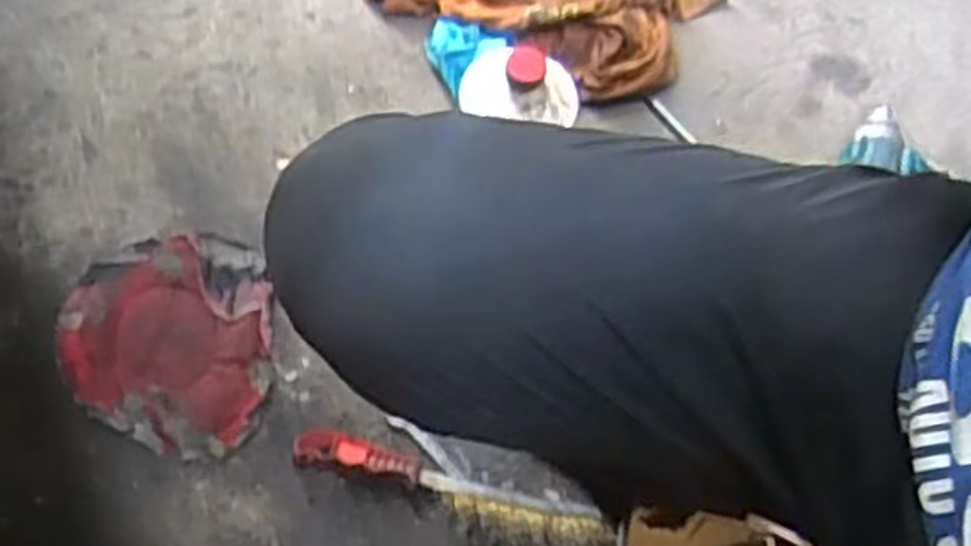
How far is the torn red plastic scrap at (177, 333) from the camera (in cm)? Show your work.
Endpoints: (183, 234), (184, 459)
Actual size ≈ 17.8 cm
Apparent size = √((184 − 183)² + (459 − 234)²) = 225 px
Focal length ≈ 1020 px
Distance from the camera = focal length × actual size ÷ apparent size = 1020 × 17.8 ÷ 225 = 80.7 cm
